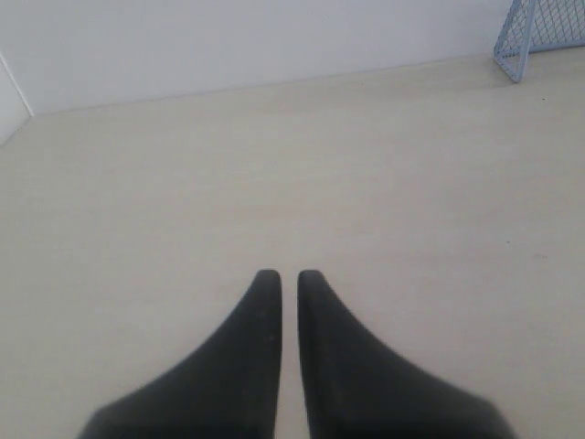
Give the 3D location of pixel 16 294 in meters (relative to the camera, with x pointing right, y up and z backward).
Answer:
(-0.237, -0.082, -0.394)

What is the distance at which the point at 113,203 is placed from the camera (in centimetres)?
48.1

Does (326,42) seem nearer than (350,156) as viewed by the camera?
No

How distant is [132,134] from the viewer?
0.613 m

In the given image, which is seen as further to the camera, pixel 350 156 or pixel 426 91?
pixel 426 91

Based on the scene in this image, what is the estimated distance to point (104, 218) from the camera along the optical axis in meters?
0.463

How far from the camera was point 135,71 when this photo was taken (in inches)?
26.59

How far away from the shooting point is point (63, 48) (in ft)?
2.160

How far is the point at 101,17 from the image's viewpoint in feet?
2.061

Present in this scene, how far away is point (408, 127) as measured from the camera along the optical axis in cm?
51.5

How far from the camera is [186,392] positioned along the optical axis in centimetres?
6.3

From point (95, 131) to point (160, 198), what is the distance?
23.4cm

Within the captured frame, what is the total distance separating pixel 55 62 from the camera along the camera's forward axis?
671 mm

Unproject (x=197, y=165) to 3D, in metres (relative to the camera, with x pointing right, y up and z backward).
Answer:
(-0.107, 0.038, -0.519)

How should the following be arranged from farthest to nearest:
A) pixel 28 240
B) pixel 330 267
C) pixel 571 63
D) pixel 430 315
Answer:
pixel 571 63 → pixel 28 240 → pixel 330 267 → pixel 430 315

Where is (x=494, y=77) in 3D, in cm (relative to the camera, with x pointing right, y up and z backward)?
(26.3, 15.7, -58.5)

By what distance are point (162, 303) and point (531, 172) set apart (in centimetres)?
34.5

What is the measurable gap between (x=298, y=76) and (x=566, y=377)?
522 mm

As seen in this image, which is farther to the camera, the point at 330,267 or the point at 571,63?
the point at 571,63

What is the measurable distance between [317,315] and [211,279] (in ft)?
0.948

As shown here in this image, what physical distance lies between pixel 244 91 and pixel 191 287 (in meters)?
0.388

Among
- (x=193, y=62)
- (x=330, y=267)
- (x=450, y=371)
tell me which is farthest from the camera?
(x=193, y=62)

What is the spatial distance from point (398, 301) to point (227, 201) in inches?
8.08
